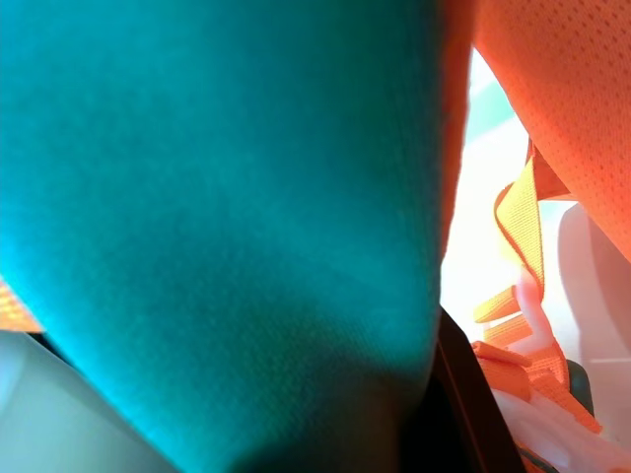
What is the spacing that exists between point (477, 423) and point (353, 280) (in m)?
0.030

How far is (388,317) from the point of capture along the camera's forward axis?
0.057 m

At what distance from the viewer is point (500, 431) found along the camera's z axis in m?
0.059

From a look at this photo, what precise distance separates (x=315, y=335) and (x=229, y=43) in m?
0.040

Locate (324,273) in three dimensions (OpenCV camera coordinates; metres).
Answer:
(0.002, 0.005, 0.054)

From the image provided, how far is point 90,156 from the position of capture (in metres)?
0.048

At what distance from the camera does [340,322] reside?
56mm

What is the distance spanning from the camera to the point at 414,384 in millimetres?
62

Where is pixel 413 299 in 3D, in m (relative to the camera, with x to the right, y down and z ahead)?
(0.015, 0.009, 0.057)

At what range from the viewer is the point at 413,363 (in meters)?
0.060

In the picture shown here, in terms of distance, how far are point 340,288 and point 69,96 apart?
1.64 inches

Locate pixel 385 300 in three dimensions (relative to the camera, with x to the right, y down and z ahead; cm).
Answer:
(1.1, 0.9, 5.6)

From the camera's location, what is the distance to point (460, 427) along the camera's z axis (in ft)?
0.187

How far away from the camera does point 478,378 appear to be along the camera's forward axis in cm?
6.4

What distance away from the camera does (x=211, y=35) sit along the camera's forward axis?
4.6 centimetres
